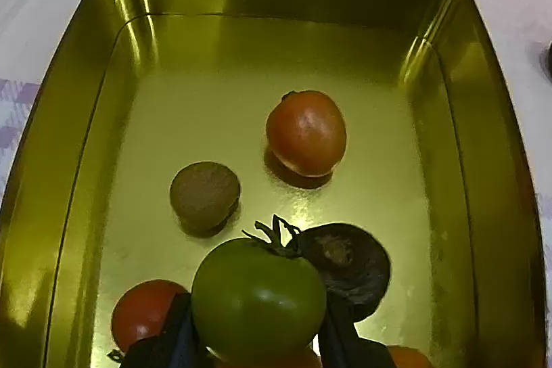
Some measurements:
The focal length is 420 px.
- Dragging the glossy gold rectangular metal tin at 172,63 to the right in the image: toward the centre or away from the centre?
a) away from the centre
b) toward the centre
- b)
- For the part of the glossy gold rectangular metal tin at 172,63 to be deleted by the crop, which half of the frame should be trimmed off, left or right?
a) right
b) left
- b)
